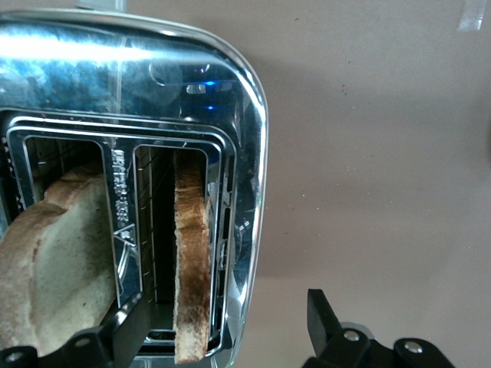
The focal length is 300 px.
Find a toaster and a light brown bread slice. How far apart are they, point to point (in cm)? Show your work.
Toaster: at (118, 90), depth ≈ 13.0 cm
Light brown bread slice: at (192, 302), depth ≈ 14.0 cm
Offset across the image ≈ 10.2 cm
Depth offset = 14.0 - 13.0 = 1.0 cm
Distance = sqrt(offset across the image^2 + depth offset^2) = sqrt(10.2^2 + 1.0^2) = 10.2 cm
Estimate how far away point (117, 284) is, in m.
0.178
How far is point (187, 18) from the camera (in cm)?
28.1
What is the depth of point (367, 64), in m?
0.308
